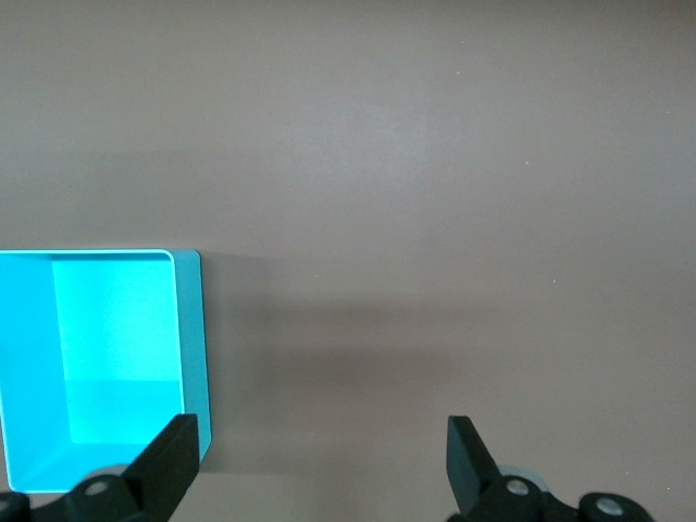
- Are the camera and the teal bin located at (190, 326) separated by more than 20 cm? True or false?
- true
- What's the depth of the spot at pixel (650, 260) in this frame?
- 57.8 cm
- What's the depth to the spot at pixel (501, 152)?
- 56.3 cm
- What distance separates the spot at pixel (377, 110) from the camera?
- 56.0 cm
